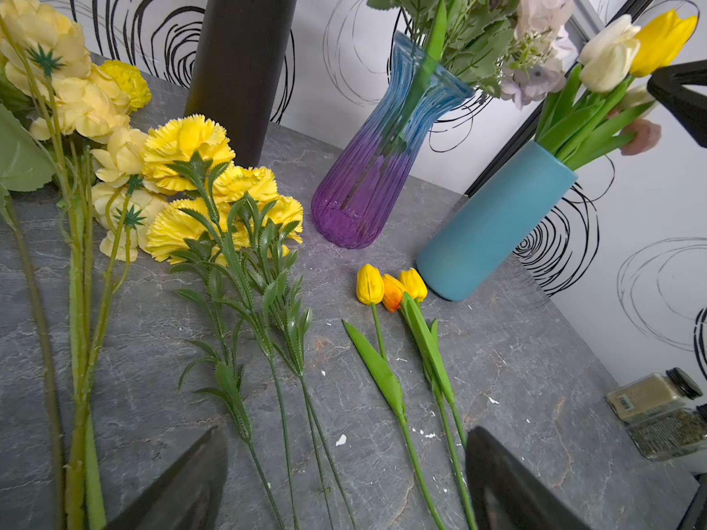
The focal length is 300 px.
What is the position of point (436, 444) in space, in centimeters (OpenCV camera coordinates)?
(7.9, 16.2, 28.5)

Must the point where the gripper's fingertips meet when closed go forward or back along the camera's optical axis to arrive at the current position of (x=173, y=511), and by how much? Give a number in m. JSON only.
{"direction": "back", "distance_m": 0.030}

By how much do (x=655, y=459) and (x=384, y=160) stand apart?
0.58 metres

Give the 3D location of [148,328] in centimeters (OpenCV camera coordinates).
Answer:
(-15.4, 4.5, 22.0)

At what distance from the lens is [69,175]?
0.22 metres

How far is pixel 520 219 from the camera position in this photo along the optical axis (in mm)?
372

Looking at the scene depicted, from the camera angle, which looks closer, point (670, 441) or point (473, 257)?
point (473, 257)

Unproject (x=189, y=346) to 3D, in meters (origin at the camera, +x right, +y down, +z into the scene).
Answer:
(-0.127, 0.059, 0.227)

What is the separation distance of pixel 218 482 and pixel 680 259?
829 mm

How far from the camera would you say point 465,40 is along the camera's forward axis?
30.8 cm

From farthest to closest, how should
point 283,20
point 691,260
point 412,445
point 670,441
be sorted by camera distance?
point 691,260 → point 670,441 → point 283,20 → point 412,445

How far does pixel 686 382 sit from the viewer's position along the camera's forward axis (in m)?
0.44

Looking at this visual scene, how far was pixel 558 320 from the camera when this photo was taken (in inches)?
25.06

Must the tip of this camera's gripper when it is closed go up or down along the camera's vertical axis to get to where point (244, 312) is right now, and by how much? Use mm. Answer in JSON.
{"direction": "up", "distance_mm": 21}

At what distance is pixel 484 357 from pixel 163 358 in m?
0.39

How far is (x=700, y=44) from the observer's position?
1.935ft

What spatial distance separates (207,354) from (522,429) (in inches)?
14.42

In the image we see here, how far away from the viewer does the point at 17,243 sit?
205 mm

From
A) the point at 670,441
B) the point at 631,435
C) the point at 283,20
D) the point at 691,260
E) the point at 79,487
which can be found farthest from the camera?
the point at 691,260

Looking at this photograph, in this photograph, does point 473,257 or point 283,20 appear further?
point 473,257

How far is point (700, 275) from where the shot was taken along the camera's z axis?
0.56 m

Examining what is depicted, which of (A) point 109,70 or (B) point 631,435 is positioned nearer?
(A) point 109,70

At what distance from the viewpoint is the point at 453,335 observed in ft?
1.35

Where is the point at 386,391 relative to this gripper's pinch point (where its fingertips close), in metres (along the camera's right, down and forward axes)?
(0.033, 0.063, 0.190)

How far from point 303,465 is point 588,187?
0.83 meters

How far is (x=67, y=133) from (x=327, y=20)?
45.1 cm

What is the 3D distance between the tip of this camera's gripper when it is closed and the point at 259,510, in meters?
0.14
